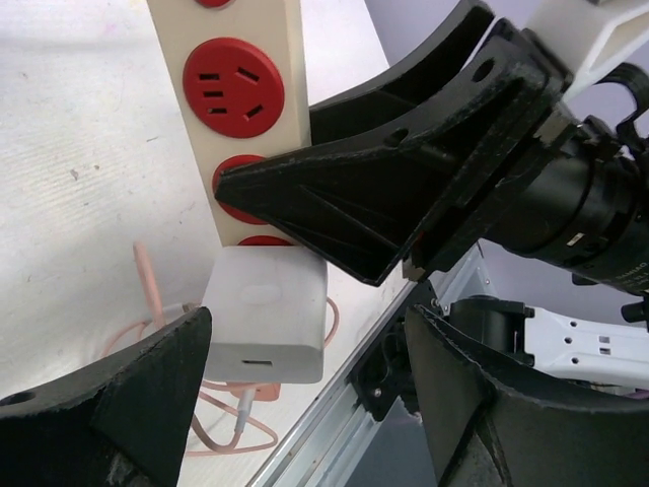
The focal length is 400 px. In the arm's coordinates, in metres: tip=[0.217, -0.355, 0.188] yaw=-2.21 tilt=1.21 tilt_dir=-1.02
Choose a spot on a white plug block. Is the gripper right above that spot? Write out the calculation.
White plug block: pixel (266, 316)
Spot straight below the gripper: (280, 313)
Offset right in the picture ≈ -0.004 m
Offset up in the picture ≈ -0.002 m
Picture right, in the arm's axes = (cos(yaw), sin(yaw)) = (cos(-2.21), sin(-2.21)) = (-0.597, -0.803)
Picture up, in the arm's axes = (-sin(yaw), cos(yaw)) = (0.803, -0.597)
Move = offset right × picture right + offset up × picture up = -0.004 × (-0.597, -0.803) + (-0.002) × (0.803, -0.597) = (0.001, 0.004) m
New position = tip + move = (0.217, -0.355) + (0.001, 0.004) = (0.218, -0.351) m
Length of the move = √(0.001² + 0.004²) = 0.004 m
Lined up (within 0.02 m)? 0.004 < 0.02, so yes
